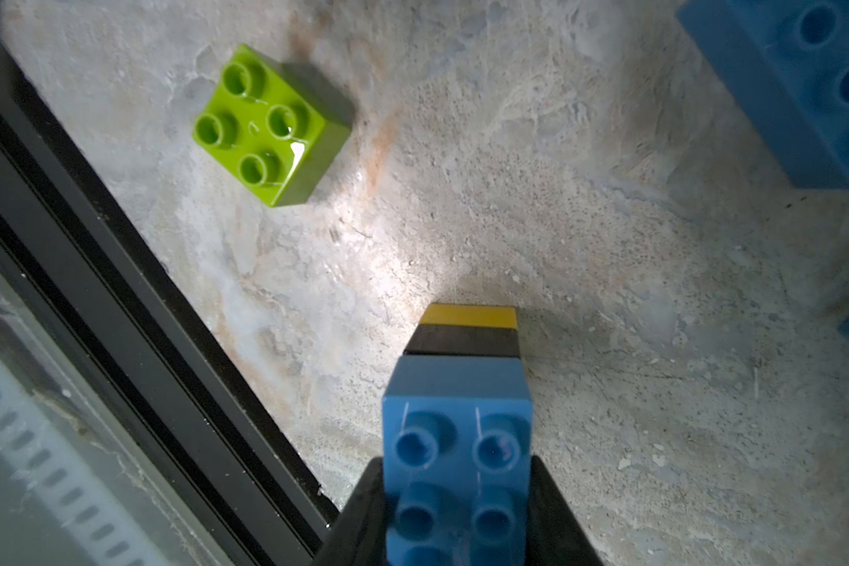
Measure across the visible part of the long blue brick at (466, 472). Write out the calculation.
True span ≈ 3.2 cm
Edge pixels: (383, 472), (529, 472)
Span in pixels = 529 − 383 = 146 px
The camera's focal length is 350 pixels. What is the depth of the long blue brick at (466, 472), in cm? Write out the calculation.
Distance from the camera = focal length × true span / span in pixels = 350 × 3.2 / 146 = 7.7 cm
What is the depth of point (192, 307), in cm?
14.2
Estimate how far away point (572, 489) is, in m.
0.14
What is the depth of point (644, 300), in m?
0.12
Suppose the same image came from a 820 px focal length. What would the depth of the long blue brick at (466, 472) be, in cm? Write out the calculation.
Distance from the camera = focal length × true span / span in pixels = 820 × 3.2 / 146 = 18.0 cm
